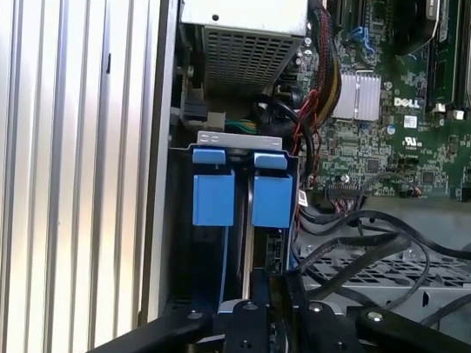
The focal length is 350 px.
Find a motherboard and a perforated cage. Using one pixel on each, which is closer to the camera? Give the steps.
Motherboard: pixel (407, 119), depth: about 33.4 cm
Perforated cage: pixel (244, 62), depth: about 21.7 cm
Comparison: 21.7 < 33.4
Closer: perforated cage
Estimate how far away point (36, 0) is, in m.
0.304
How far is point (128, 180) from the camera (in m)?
0.317
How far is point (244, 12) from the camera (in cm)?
16.7
